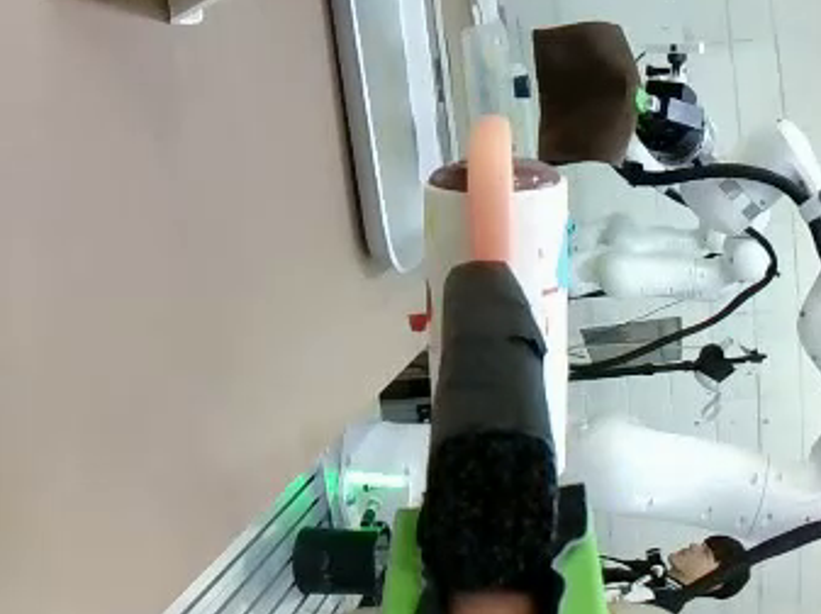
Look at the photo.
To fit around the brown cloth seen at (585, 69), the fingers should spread 4 inches.
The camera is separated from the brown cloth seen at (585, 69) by 37 inches.
